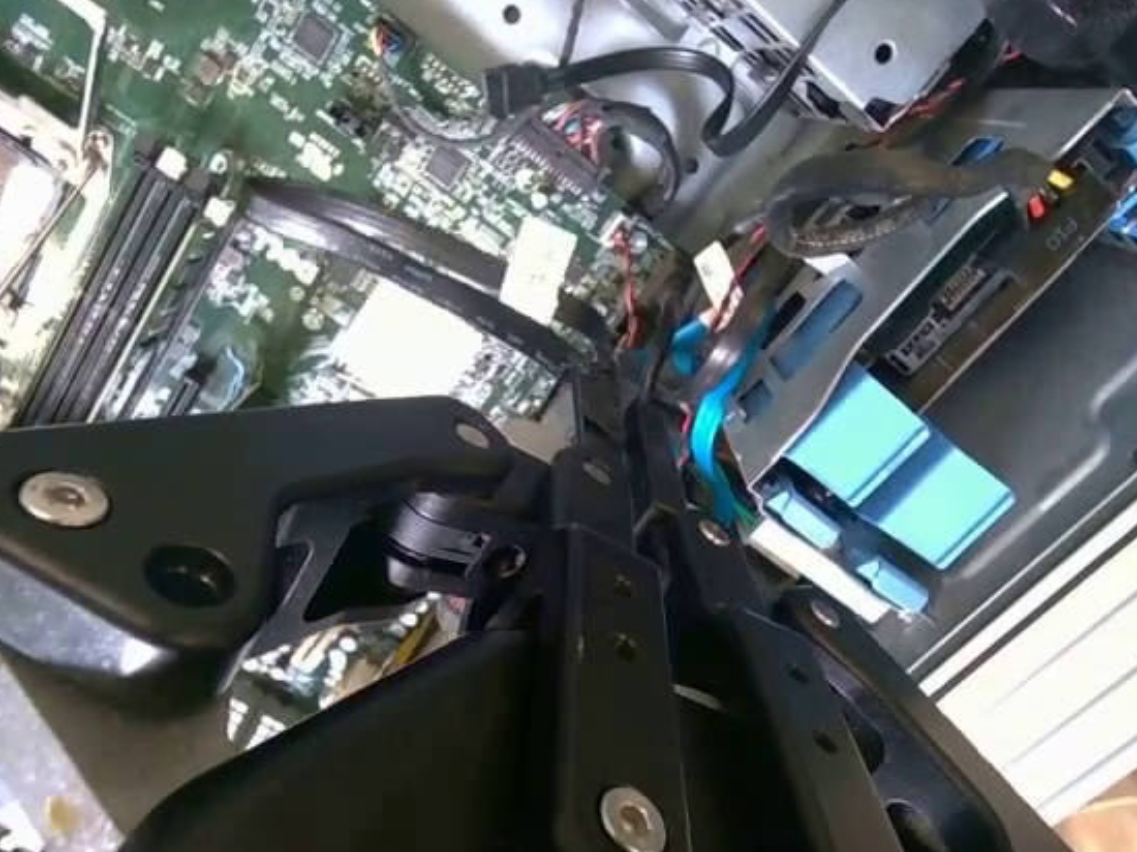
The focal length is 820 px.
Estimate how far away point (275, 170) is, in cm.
29.2
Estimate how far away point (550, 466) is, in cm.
11.8
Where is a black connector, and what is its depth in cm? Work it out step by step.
Pixel: (513, 87)
Edges: (484, 92), (548, 92)
Size in the image = 548 - 484 = 64 px
Physical size ≈ 2.1 cm
Distance = focal length · physical size / size in the image = 820 · 2.1 / 64 = 26.9 cm
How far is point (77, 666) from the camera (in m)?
0.064
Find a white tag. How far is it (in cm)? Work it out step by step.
Pixel: (542, 253)
Edges: (523, 312), (552, 225)
Size in the image = √((552 - 523)² + (312 - 225)²) = 92 px
Physical size ≈ 2.2 cm
Distance = focal length · physical size / size in the image = 820 · 2.2 / 92 = 19.6 cm
